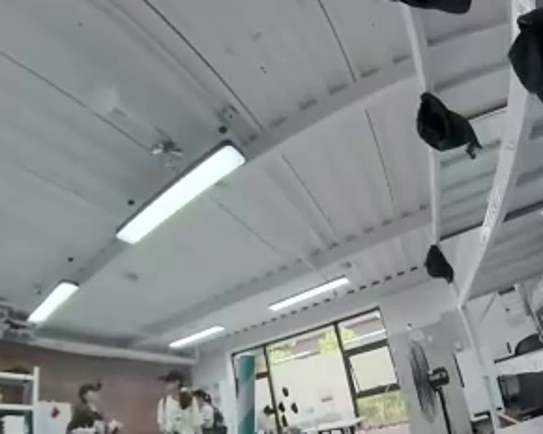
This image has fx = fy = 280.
Input: Please report the distance between the lens and the point at (244, 313). Tell me briefly.
Output: The point at (244, 313) sits about 4.69 m away.
Input: What's the camera's distance to the point at (152, 173)? Tell me briefly.
Output: It's about 2.25 m away.
Input: camera to the point at (397, 275) distance pls
Tell me briefly.
Output: I'd estimate 4.83 m.
Input: Give me the depth of the point at (45, 275). Tell me briefly.
Output: Maybe 2.82 m.
Input: How far away does the point at (412, 255) sit from the point where this was shot? Tell me briefly.
Output: 4.39 m, roughly.
Input: I need to know which of the point at (75, 345) and the point at (300, 378) is farther from the camera. Tell me briefly.
Output: Looks like the point at (300, 378).
